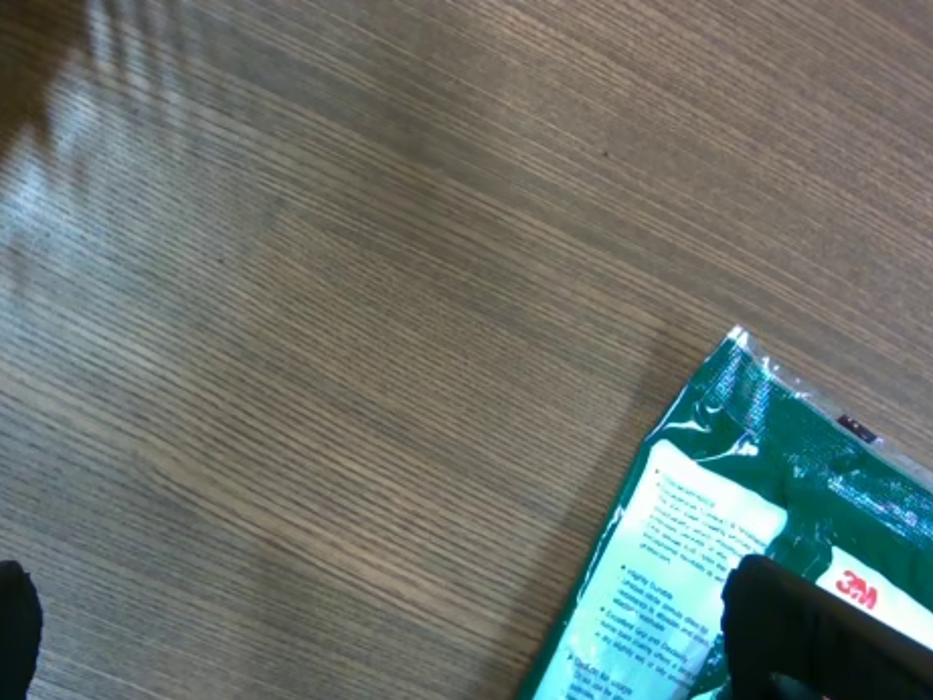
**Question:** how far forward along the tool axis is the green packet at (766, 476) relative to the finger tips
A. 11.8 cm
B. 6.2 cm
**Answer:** A

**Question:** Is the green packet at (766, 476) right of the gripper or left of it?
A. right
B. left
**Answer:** A

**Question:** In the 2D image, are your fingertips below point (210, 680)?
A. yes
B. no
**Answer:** B

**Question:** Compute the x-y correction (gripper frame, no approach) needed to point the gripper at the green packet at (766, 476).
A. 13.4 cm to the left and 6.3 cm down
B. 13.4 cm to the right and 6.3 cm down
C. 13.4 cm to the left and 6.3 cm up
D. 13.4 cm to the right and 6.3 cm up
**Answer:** B

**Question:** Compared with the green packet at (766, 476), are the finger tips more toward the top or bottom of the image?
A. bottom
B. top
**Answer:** A

